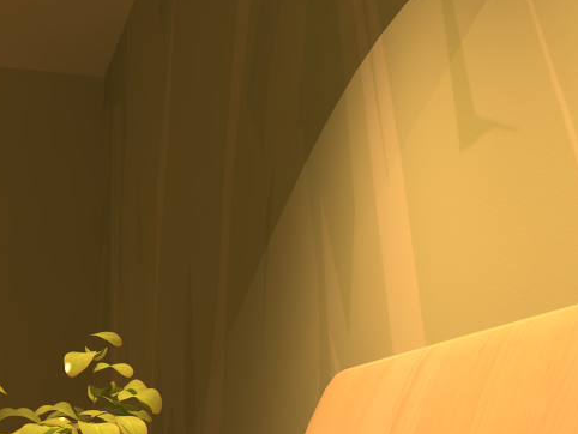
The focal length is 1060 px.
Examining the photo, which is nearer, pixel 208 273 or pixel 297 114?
pixel 297 114

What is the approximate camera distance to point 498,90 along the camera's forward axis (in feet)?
3.83

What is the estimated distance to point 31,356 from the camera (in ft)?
13.3

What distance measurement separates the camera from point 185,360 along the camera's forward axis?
2.58 metres

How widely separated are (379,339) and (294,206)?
45 cm

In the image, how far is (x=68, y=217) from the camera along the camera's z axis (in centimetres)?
423

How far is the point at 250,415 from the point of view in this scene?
2007 mm

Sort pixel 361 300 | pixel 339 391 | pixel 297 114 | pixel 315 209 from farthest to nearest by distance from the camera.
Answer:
pixel 297 114
pixel 315 209
pixel 361 300
pixel 339 391

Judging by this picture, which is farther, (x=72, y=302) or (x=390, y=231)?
(x=72, y=302)

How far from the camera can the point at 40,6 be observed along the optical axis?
3.76 m

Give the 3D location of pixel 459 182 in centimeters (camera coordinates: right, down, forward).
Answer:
(20, -4, 124)

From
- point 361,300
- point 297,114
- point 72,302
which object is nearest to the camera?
point 361,300

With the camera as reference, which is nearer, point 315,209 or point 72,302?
point 315,209

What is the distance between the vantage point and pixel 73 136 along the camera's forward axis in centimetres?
431

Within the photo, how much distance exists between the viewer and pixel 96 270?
421 centimetres

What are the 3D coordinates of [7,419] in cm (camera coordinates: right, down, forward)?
(-107, 77, 397)

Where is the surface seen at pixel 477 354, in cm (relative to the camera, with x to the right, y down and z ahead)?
(18, 13, 101)

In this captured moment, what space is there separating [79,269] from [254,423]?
2.35 metres

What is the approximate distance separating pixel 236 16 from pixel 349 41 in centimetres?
73

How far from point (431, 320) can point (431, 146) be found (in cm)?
21

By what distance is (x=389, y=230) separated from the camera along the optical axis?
143cm

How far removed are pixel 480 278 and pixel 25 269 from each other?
3.20m

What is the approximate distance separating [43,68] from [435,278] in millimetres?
3325
